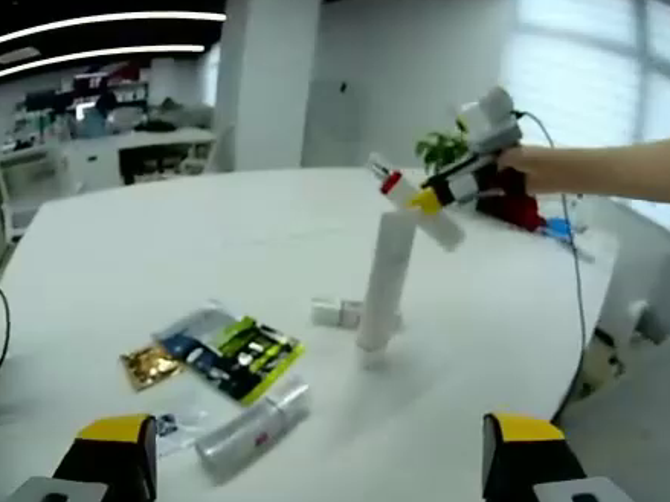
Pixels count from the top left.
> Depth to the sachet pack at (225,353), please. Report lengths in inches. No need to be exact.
14 inches.
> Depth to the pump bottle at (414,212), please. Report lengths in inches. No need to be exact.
12 inches.
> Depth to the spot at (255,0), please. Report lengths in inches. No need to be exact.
86 inches.
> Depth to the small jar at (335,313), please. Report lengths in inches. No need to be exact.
17 inches.
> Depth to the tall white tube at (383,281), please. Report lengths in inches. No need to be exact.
12 inches.
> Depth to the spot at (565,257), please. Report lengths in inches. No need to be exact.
34 inches.
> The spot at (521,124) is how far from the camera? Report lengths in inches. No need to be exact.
83 inches.
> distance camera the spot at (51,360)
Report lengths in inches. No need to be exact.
11 inches.
